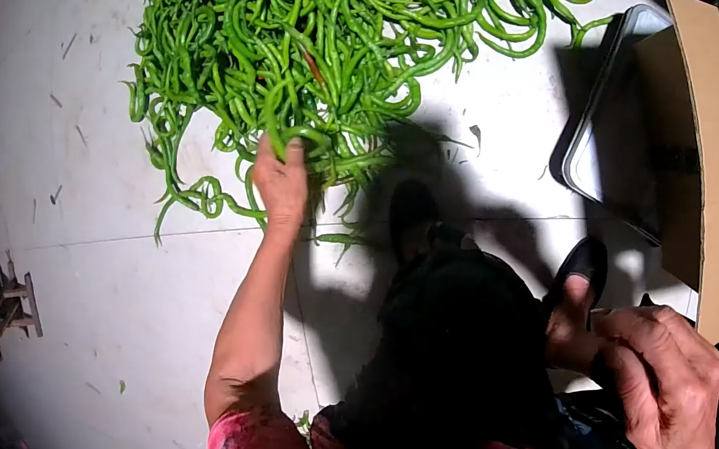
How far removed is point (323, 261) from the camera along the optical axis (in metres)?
0.697

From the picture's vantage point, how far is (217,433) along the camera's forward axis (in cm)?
29.4

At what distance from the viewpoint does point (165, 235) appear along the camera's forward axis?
0.783 meters

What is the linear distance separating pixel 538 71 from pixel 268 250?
1.661ft

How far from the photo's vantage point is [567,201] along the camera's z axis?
582 millimetres

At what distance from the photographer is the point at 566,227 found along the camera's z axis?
23.43 inches

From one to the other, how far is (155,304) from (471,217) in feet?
2.574

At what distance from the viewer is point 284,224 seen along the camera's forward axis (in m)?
0.447

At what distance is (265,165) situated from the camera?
453 millimetres

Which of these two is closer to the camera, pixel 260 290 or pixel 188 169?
pixel 260 290

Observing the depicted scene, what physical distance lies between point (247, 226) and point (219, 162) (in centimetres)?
14.0

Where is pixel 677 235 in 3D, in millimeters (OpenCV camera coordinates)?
(493, 2, 437)

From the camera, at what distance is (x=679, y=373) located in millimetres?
132

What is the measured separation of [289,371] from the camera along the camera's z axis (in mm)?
761

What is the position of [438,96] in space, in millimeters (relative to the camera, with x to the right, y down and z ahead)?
(127, -214, 595)

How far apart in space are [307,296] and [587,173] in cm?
54.5

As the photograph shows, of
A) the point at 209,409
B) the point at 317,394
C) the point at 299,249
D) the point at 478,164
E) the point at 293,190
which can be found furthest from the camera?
the point at 317,394

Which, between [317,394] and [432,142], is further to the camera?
[317,394]

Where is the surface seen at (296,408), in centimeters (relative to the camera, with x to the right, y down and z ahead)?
(-15.1, 41.6, 78.4)

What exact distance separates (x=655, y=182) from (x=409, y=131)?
0.405 metres

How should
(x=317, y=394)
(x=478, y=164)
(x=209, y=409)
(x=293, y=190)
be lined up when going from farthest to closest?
(x=317, y=394), (x=478, y=164), (x=293, y=190), (x=209, y=409)

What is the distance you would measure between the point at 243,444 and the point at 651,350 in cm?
29.9

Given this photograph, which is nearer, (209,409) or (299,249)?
(209,409)
